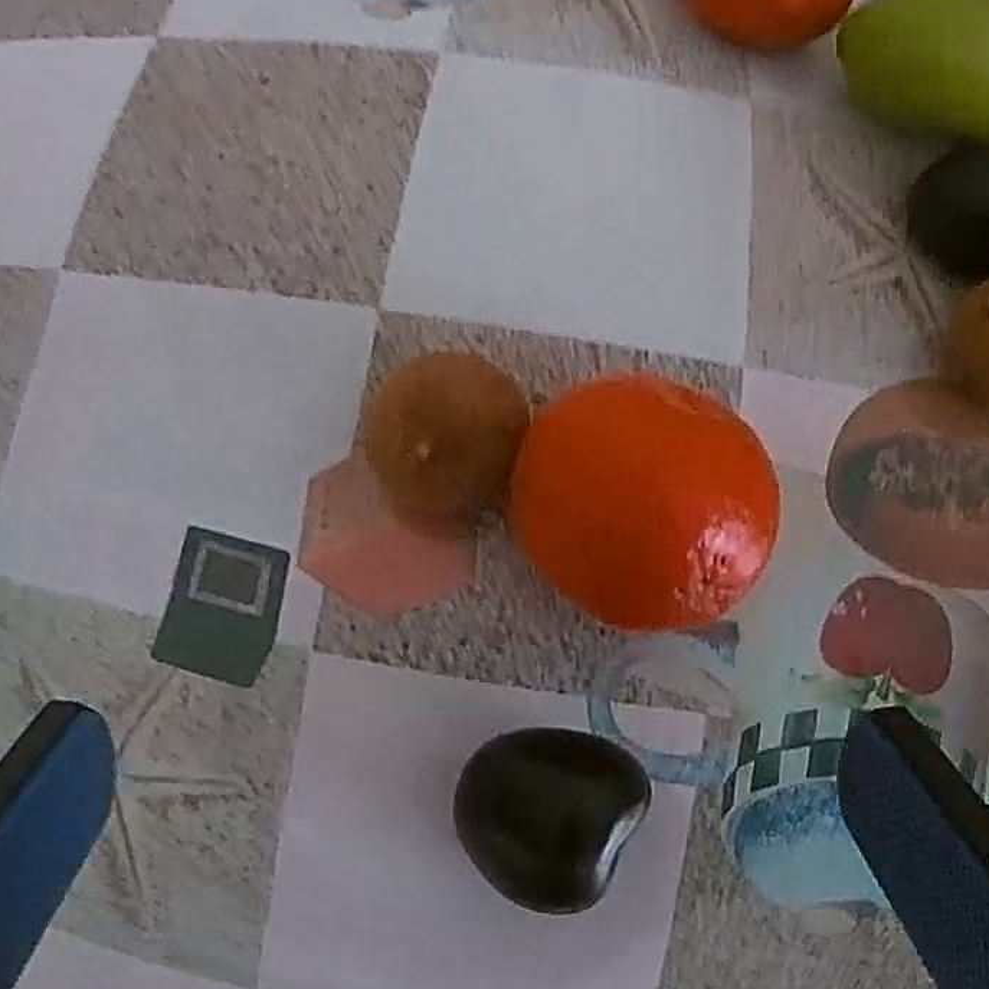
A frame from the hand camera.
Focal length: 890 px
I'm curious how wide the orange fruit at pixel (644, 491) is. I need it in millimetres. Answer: Approx. 38 millimetres
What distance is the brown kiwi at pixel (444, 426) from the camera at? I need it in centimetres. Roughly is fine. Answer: Approx. 13 centimetres
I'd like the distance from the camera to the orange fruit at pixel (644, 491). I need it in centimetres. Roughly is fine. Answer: Approx. 12 centimetres
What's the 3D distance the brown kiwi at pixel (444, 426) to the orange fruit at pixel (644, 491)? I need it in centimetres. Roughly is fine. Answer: Approx. 3 centimetres
